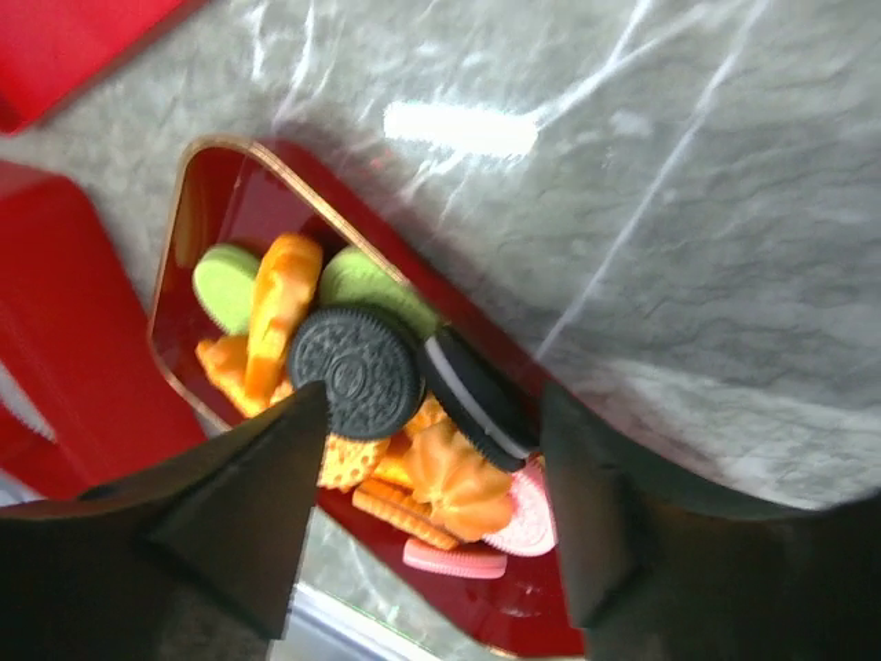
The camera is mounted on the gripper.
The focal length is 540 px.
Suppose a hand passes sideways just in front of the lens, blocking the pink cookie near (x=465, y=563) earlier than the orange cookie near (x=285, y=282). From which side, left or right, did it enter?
right
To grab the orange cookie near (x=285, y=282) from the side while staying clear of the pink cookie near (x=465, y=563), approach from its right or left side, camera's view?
left
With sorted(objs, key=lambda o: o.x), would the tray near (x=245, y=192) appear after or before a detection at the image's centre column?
before
